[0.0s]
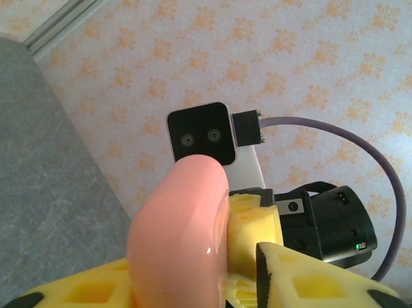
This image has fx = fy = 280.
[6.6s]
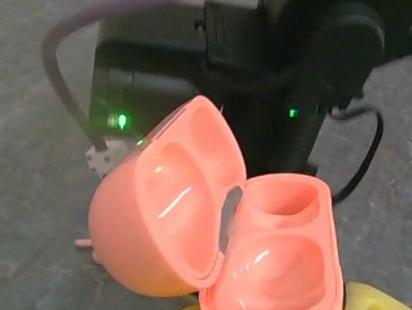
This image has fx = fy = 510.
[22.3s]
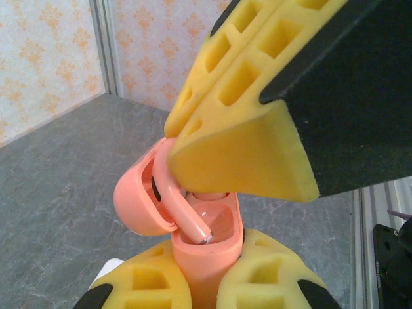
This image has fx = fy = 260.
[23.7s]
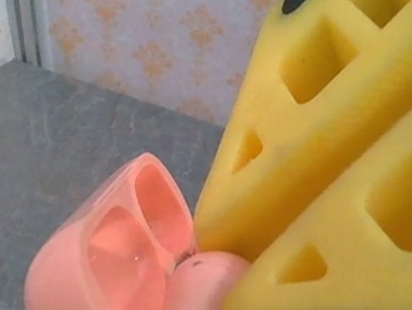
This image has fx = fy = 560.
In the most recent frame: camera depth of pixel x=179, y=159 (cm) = 63
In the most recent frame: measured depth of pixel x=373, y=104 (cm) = 7
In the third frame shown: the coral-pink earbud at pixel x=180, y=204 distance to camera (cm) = 7
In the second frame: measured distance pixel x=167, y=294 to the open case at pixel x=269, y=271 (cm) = 2
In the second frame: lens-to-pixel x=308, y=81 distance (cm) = 22
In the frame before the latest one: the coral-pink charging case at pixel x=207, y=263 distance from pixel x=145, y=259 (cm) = 2
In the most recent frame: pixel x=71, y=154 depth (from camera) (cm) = 62
